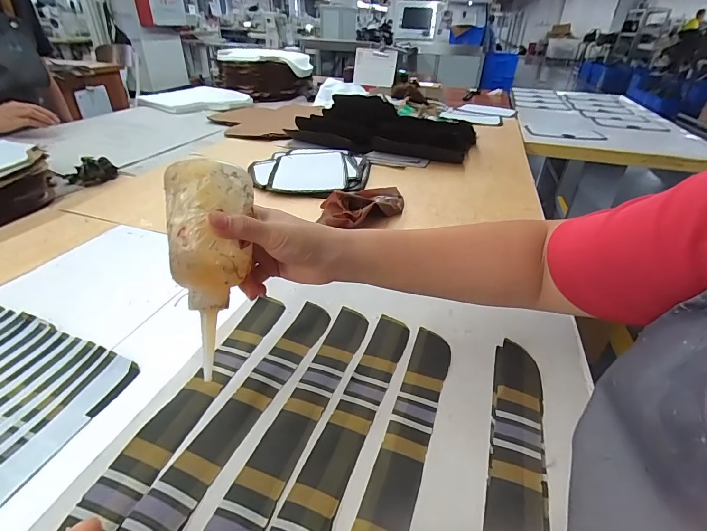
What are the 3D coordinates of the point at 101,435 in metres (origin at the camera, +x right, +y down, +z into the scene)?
(-0.200, 0.135, 0.297)

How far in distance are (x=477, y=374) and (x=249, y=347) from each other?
0.740ft

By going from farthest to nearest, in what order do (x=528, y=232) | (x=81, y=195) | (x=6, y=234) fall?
(x=81, y=195), (x=6, y=234), (x=528, y=232)

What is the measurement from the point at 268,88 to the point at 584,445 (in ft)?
4.730

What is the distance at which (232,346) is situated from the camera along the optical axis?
0.380 m

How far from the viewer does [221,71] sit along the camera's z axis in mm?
1414

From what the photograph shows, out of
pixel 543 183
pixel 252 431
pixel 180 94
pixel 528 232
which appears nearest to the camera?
pixel 252 431

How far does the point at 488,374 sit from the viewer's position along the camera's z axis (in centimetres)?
35.4

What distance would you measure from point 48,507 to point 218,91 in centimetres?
133.6

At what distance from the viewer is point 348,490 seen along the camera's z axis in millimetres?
266

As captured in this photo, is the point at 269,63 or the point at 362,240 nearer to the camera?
the point at 362,240

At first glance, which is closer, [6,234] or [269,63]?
[6,234]

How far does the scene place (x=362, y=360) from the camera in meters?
0.369

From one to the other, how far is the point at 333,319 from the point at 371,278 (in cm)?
9.7

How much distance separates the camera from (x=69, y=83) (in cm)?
184.3

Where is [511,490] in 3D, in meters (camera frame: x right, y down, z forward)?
(0.112, 0.160, 0.265)

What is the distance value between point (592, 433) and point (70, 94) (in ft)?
8.004

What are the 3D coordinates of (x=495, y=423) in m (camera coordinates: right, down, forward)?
(0.117, 0.130, 0.309)

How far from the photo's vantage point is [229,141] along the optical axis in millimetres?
987

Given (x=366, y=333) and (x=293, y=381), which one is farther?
(x=366, y=333)

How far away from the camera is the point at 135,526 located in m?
0.242

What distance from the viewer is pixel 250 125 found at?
1.063 metres

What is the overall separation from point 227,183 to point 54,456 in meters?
0.244
